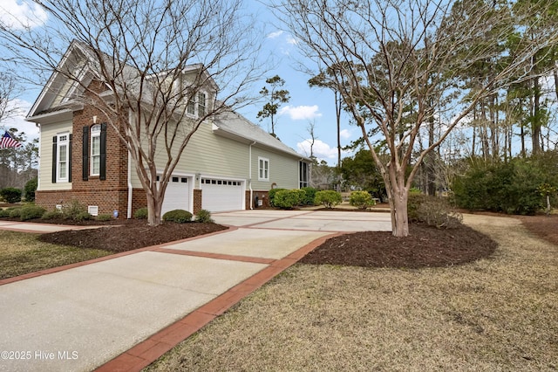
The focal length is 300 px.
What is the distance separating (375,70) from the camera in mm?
6941

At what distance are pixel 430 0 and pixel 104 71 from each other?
7.51 m

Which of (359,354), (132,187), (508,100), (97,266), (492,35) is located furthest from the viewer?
(508,100)

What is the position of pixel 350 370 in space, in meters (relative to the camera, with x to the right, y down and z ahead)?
(0.49, 1.26, 2.05)

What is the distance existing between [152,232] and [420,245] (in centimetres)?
597

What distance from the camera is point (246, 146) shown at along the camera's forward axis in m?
18.7

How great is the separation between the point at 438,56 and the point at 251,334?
5.90m

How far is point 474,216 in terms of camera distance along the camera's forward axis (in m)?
13.8

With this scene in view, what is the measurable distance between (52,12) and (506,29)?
962cm

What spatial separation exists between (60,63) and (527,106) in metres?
25.6

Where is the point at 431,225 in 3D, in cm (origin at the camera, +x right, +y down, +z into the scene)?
(392, 102, 772)

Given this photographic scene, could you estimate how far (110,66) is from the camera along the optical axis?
9.62m

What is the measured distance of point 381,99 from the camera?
591 centimetres

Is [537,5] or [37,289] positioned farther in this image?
[537,5]

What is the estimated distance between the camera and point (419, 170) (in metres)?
31.1

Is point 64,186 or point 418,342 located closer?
point 418,342

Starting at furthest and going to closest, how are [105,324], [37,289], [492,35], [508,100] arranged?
[508,100] > [492,35] > [37,289] > [105,324]

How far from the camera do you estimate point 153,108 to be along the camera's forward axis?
329 inches

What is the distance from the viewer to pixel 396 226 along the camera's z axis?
6035 millimetres

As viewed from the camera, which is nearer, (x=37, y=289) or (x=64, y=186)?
(x=37, y=289)

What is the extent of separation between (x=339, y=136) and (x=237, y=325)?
31.7 meters

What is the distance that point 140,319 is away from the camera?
287cm

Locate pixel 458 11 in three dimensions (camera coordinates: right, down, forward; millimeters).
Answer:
(3293, -3197, 5512)
